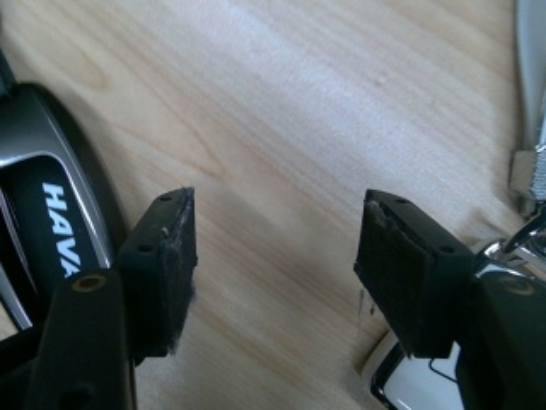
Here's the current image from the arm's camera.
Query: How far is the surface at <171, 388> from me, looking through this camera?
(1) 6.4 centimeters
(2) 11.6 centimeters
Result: 2
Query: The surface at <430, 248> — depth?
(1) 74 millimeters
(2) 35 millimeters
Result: 1
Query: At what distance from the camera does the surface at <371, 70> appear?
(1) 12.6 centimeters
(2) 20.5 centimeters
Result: 1
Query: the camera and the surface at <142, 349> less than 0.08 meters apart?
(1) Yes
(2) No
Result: 1
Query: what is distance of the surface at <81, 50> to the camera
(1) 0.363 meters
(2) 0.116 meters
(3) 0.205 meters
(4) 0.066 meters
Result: 2
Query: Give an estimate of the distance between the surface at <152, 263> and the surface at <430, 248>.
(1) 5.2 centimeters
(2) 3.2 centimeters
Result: 1
